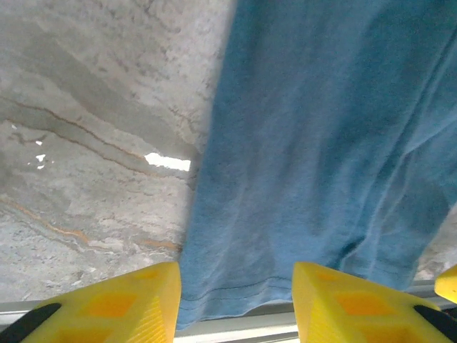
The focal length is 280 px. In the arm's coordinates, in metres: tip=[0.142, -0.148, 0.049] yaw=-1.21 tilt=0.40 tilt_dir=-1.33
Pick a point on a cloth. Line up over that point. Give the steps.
Cloth: pixel (329, 169)
Where the gripper would land: (204, 217)
Gap right in the image: about 0.063 m
Gap up in the image: about 0.011 m
Image right, in the arm's axes = (cos(yaw), sin(yaw)) = (cos(-1.21), sin(-1.21)) = (0.353, -0.936)
Image up, in the arm's axes = (-sin(yaw), cos(yaw)) = (0.936, 0.353)
Move = gap right * image right + gap up * image up = 0.063 * (0.353, -0.936) + 0.011 * (0.936, 0.353) = (0.033, -0.055) m
New position = tip + move = (0.142, -0.148) + (0.033, -0.055) = (0.175, -0.203) m
Distance to move = sqrt(0.033^2 + (-0.055)^2) = 0.064 m
Lined up before the move (within 0.02 m)? 0.064 >= 0.02, so no
